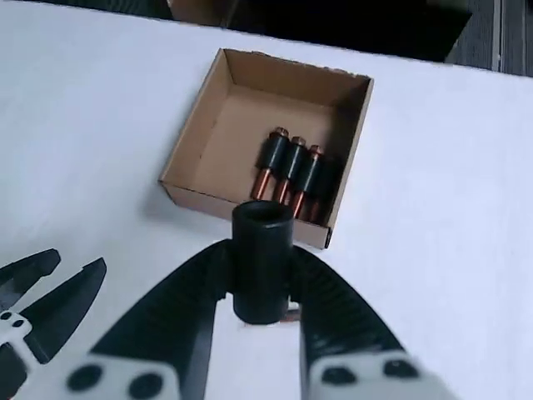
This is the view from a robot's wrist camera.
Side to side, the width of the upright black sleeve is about 0.8 in.
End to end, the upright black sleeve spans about 1.7 in.
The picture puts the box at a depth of 14.4 in.
